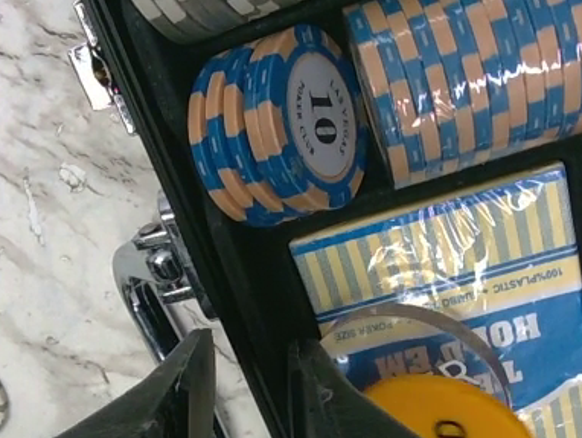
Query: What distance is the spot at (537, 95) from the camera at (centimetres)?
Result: 11.2 centimetres.
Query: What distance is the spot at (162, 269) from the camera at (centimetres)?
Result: 14.3 centimetres.
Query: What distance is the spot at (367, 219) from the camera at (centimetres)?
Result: 14.2 centimetres.
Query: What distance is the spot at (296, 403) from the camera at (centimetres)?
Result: 13.9 centimetres.
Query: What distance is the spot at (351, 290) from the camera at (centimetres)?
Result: 14.7 centimetres.
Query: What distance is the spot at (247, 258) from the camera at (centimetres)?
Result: 13.6 centimetres.
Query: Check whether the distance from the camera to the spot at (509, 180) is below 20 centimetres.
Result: Yes.
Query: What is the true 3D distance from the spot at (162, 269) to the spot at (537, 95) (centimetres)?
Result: 8.9 centimetres.
